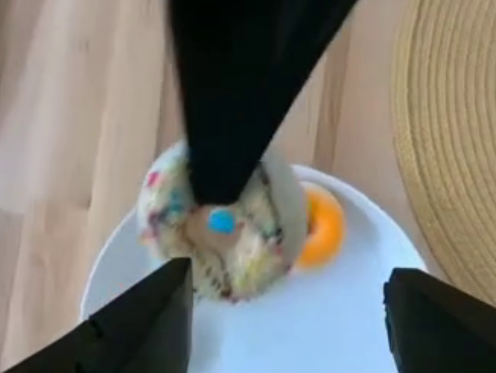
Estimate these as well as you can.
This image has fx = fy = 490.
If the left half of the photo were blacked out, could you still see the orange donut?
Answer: yes
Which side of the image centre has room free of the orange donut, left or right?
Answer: left
